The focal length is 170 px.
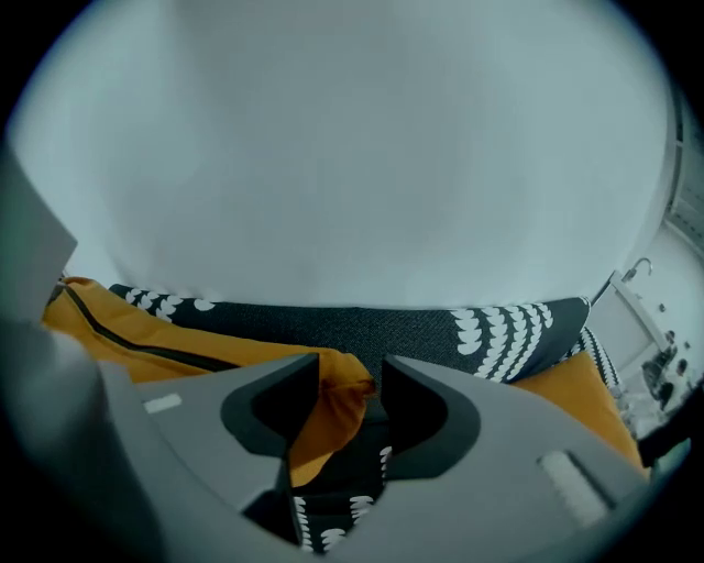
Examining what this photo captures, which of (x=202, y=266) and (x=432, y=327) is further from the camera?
(x=432, y=327)

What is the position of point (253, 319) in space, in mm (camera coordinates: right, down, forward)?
(-126, 57, 190)

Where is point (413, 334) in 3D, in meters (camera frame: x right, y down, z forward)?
(0.080, 0.079, 0.205)

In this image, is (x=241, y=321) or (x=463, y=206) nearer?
(x=463, y=206)

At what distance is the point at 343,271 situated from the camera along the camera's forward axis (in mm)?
181

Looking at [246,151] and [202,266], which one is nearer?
[246,151]

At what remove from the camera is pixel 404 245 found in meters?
0.17

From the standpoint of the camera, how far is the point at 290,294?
7.78 inches

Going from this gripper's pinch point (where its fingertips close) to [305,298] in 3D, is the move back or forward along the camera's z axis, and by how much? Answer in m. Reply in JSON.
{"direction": "forward", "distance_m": 0.097}

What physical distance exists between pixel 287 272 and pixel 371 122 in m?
0.17

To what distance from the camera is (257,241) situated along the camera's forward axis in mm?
159

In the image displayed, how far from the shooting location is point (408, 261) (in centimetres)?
17.9

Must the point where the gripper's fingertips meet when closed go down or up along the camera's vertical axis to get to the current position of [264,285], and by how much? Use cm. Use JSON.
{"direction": "up", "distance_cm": 4.0}

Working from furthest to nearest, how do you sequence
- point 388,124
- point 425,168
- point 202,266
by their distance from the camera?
point 202,266
point 425,168
point 388,124

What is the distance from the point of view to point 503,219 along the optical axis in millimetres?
156

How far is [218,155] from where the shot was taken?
113mm

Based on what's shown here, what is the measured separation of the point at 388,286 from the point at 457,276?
9.4cm

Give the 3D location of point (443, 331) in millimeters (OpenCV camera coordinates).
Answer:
(129, 80, 211)

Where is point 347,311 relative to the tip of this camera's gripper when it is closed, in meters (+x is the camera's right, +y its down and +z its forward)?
(0.000, -0.006, 0.102)

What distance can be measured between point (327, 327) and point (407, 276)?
11.5 centimetres

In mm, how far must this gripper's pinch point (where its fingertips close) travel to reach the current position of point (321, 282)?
98

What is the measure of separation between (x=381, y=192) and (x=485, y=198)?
4.75 inches

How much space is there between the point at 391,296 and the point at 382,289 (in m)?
0.02

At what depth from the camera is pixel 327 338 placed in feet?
0.63

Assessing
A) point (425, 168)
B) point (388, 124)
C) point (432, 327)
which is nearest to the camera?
point (388, 124)

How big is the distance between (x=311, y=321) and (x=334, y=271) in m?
0.07

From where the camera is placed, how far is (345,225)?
0.519ft
